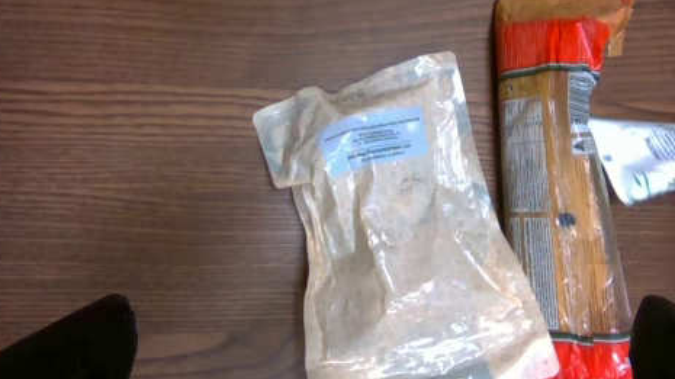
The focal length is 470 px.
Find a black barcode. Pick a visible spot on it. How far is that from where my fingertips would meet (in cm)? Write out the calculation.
Where the fingertips would meet: at (370, 322), depth ≈ 9.5 cm
Black barcode: at (581, 79), depth ≈ 30.9 cm
Forward = object depth − fingertip depth = 30.9 − 9.5 = 21.4 cm
Right of the fingertips ≈ 13.7 cm
Down from the fingertips ≈ -8.4 cm
Straight-line distance = √(forward² + right² + down²) = √(21.4² + 13.7² + (-8.4)²) = 26.8 cm
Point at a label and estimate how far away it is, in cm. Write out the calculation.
Pixel: (381, 137)
Opposite edges: (367, 113), (379, 161)
Span in pixels = √((379 − 367)² + (161 − 113)²) = 49 px
True span ≈ 3.2 cm
Depth = focal length × true span / span in pixels = 470 × 3.2 / 49 = 30.7 cm
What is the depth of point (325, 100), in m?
0.32
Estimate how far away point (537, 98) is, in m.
0.32
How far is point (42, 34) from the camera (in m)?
0.31
